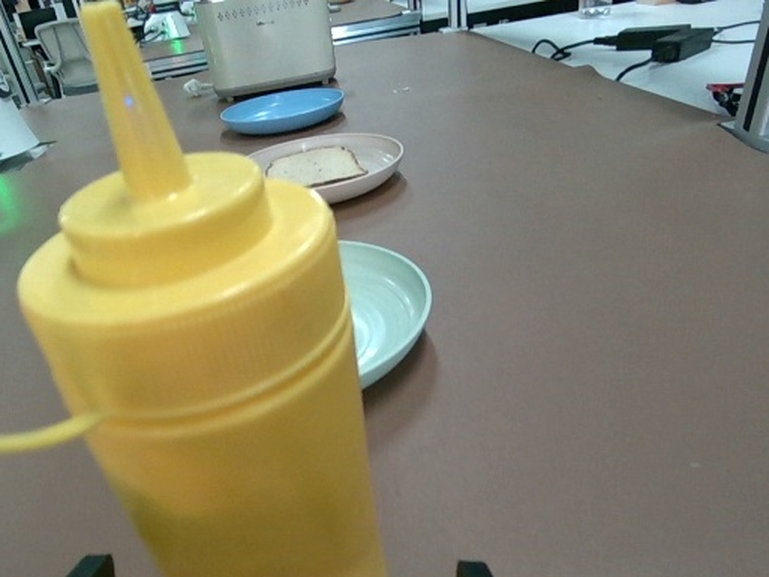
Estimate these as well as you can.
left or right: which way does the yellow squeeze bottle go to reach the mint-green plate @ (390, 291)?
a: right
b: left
a

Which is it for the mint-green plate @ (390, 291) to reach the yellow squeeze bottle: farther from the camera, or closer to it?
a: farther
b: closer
b

